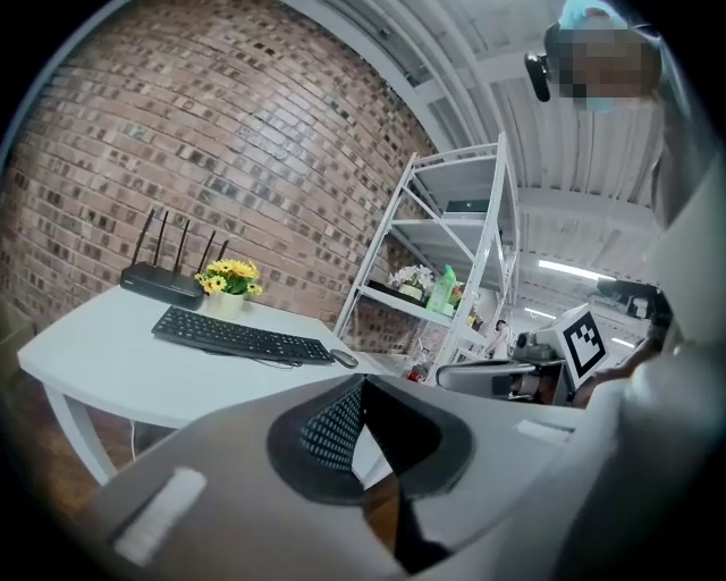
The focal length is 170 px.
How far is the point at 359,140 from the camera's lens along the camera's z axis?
770 millimetres

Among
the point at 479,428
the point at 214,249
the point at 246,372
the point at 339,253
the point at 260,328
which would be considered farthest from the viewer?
the point at 339,253

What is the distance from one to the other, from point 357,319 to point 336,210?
661 millimetres

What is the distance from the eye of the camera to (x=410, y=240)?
3.630ft

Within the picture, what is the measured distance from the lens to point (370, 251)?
0.94 metres

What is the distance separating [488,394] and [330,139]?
1.05 m

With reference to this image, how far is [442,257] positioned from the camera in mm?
1129

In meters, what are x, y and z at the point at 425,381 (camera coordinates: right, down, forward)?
(0.220, 0.318, 0.522)

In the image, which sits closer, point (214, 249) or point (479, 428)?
point (479, 428)

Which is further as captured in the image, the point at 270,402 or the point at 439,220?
the point at 439,220

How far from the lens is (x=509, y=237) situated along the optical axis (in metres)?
1.06

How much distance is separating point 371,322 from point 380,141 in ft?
3.88

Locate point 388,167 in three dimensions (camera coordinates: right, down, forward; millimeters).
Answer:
(169, -758, 931)

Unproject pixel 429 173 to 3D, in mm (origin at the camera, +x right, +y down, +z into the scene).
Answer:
(442, -754, 948)

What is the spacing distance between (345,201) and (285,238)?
36.7 cm

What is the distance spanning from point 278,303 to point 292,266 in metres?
0.19

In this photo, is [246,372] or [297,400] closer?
[297,400]

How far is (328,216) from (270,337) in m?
0.63

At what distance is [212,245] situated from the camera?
0.53 m

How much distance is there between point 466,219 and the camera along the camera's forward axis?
2.185 ft

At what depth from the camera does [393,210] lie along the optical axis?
3.128 ft

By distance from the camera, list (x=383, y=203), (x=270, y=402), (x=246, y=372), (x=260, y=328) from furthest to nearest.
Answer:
(x=383, y=203) → (x=260, y=328) → (x=246, y=372) → (x=270, y=402)

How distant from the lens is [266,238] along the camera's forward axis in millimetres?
655
